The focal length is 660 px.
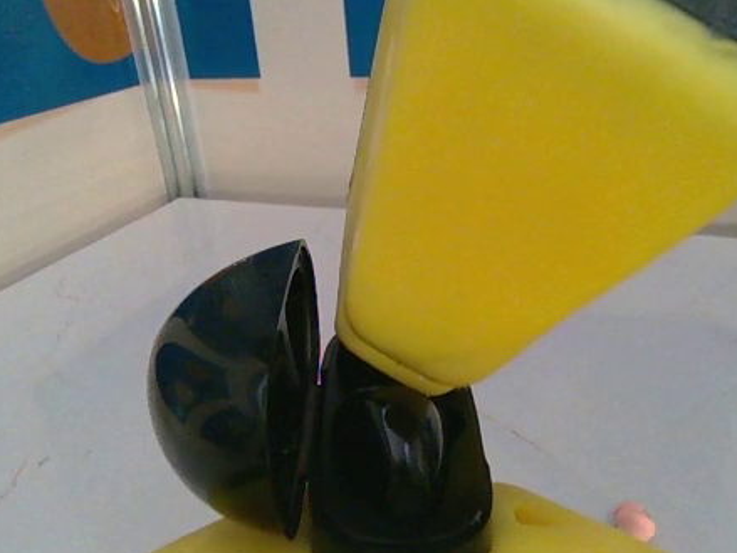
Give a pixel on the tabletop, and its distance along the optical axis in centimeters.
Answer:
(41, 449), 37.6 centimeters

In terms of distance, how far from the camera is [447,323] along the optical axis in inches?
2.28

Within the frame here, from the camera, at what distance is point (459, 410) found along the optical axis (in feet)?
0.268

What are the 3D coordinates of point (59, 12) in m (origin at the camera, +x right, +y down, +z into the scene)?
(-0.304, -0.259, 0.658)

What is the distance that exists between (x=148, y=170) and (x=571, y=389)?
22.99 inches

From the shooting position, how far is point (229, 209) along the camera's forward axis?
728 mm

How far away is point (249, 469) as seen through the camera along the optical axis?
0.204 ft

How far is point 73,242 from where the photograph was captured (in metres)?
0.690

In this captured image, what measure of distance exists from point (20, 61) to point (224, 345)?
0.667 metres

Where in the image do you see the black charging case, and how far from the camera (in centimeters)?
[402,525], 6.5 centimeters

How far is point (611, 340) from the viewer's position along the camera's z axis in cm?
42.3

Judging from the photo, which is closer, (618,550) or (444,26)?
(444,26)

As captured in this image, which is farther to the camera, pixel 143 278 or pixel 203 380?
pixel 143 278

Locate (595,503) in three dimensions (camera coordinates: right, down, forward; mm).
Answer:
(105, 105, 300)

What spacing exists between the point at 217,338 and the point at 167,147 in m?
0.778

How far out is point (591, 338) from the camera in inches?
16.82

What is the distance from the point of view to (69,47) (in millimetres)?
671

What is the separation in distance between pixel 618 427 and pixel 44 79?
0.603 metres

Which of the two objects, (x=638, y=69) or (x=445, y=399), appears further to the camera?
(x=445, y=399)
